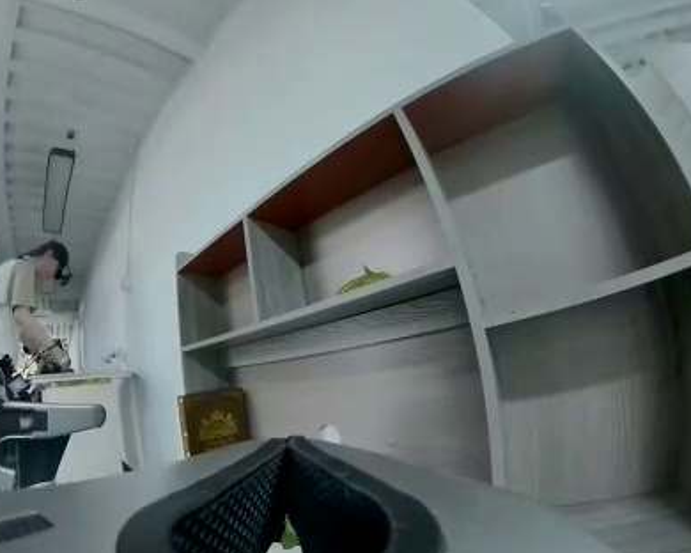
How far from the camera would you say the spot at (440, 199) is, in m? Close to 0.288 meters.
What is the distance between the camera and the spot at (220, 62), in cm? Looks like 100.4 centimeters.
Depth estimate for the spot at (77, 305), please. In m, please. Somewhere near 2.913 meters.
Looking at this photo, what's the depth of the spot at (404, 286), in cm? It's 31.5 centimeters away.
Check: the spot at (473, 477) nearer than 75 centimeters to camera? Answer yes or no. Yes.
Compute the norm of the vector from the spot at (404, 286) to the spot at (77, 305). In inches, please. approx 197.3 inches
